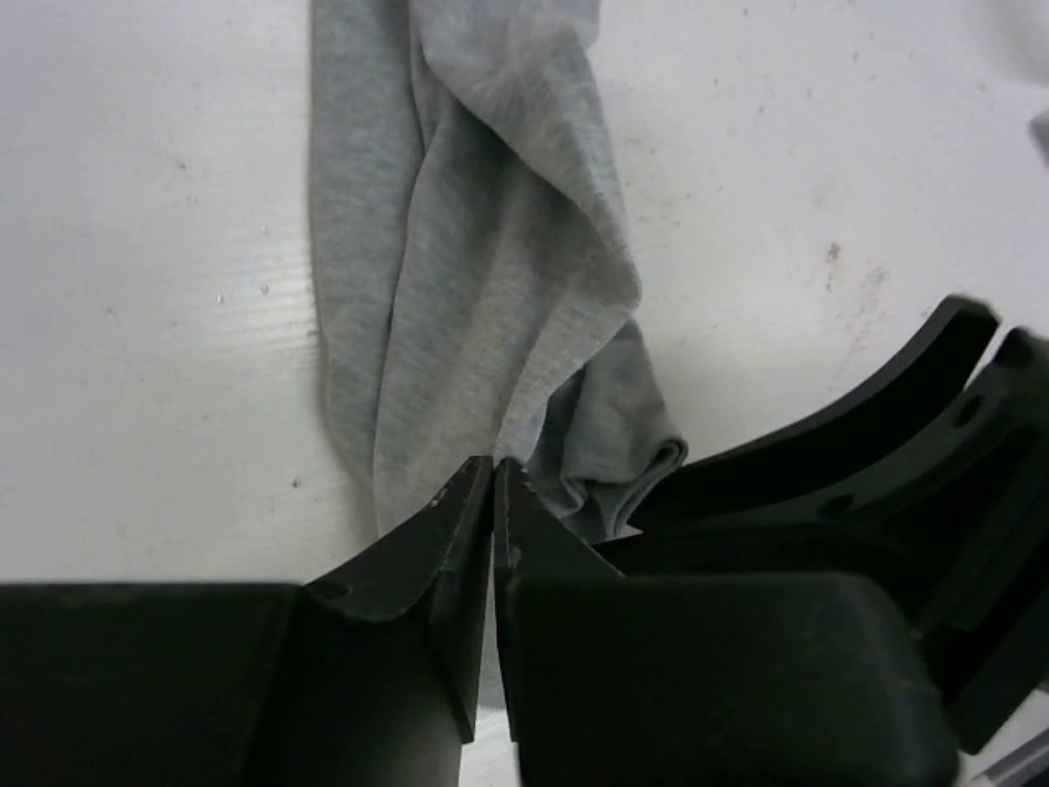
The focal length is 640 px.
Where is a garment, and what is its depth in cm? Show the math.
Location: (479, 291)
Edges: (317, 282), (628, 255)
Size in pixels = sqrt((628 - 317)^2 + (282 - 255)^2) = 312 px
Actual size: about 10.0 cm
Distance from the camera = focal length * actual size / size in pixels = 640 * 10.0 / 312 = 20.5 cm
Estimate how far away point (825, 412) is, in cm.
18.8
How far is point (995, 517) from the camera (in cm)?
11.7
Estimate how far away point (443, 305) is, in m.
0.220
